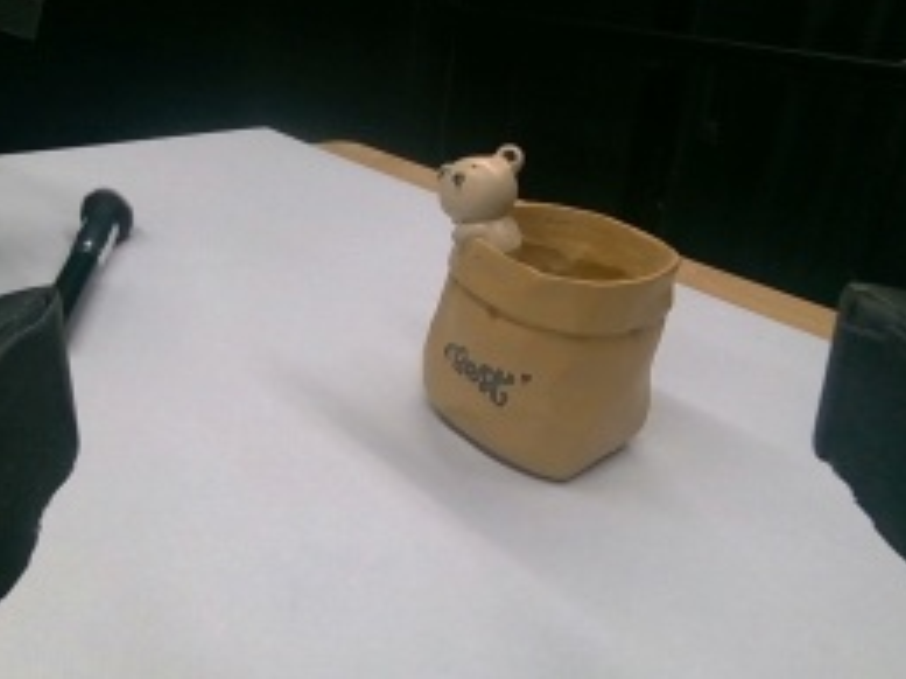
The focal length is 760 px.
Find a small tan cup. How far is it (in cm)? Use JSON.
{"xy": [550, 309], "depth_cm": 24.2}
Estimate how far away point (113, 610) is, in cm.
20.2
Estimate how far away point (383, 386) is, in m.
0.318
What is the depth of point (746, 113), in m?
1.807
